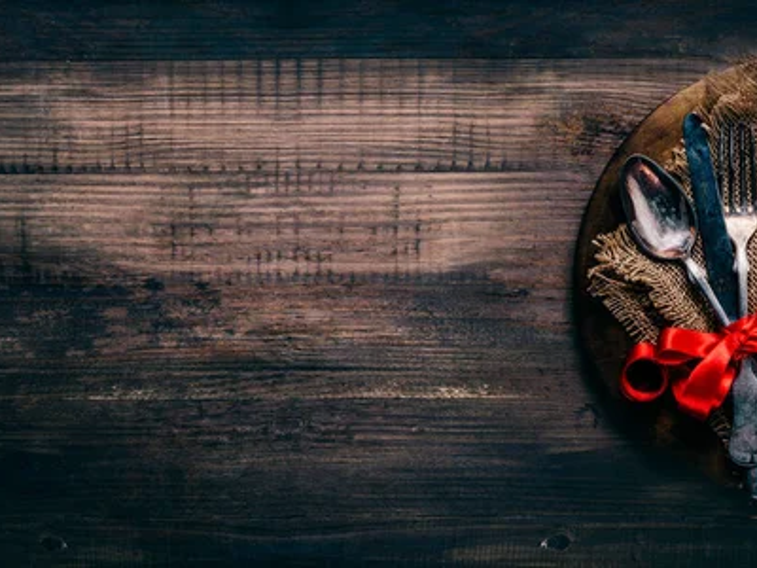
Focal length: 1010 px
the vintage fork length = 200 mm
